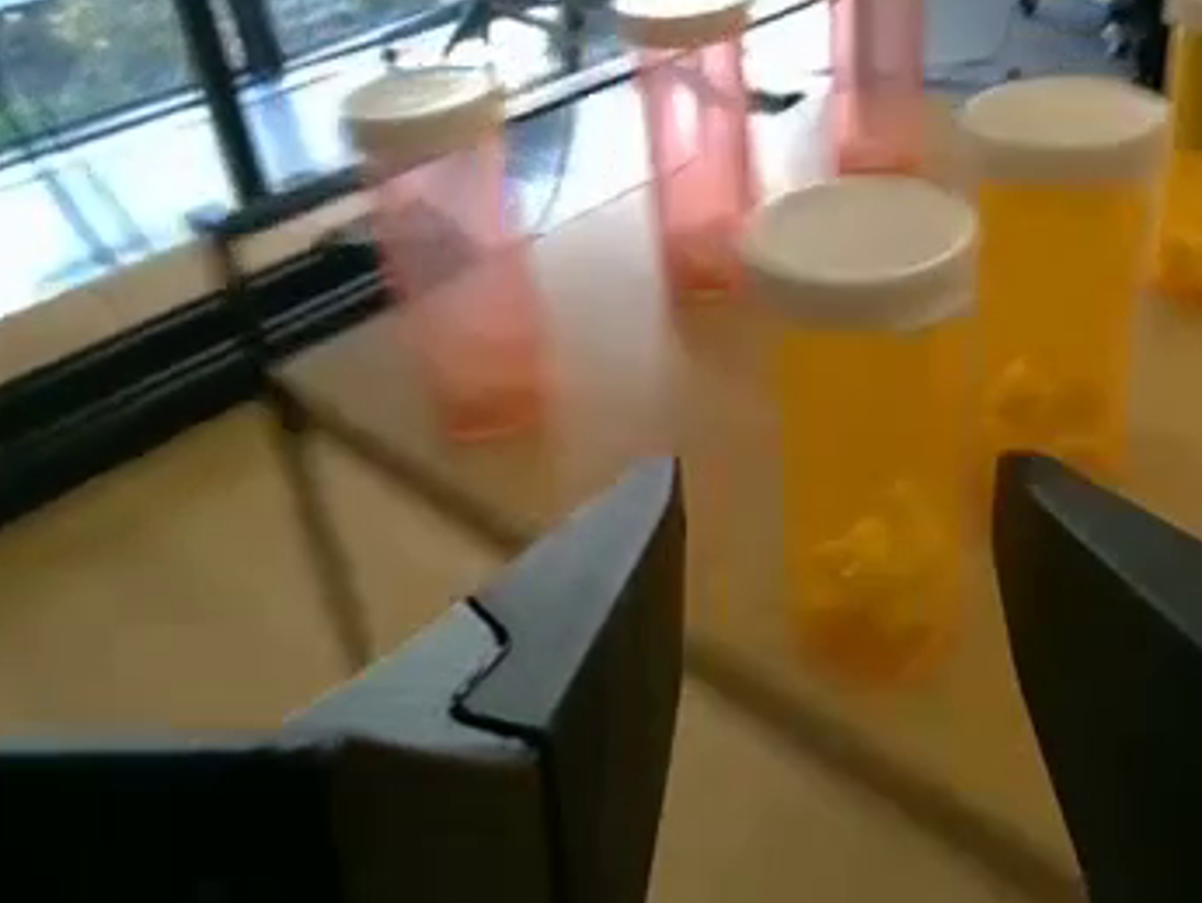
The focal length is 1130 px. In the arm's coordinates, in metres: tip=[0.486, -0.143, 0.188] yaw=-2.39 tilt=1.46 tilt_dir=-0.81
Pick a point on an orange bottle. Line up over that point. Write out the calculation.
Orange bottle: pixel (869, 423)
Where the gripper would land: (877, 819)
Offset right in the image ≈ 0.003 m
Offset up in the image ≈ 0.023 m
Image right, in the arm's axes = (cos(yaw), sin(yaw)) = (cos(-2.39), sin(-2.39)) = (-0.731, -0.683)
Image up, in the arm's axes = (-sin(yaw), cos(yaw)) = (0.683, -0.731)
Move = offset right × image right + offset up × image up = 0.003 × (-0.731, -0.683) + 0.023 × (0.683, -0.731) = (0.014, -0.019) m
Goal = tip + move = (0.486, -0.143) + (0.014, -0.019) = (0.500, -0.162) m
Distance to move = √(0.014² + (-0.019)²) = 0.024 m
Lined up already (within 0.02 m)? 0.024 ≥ 0.02, so no
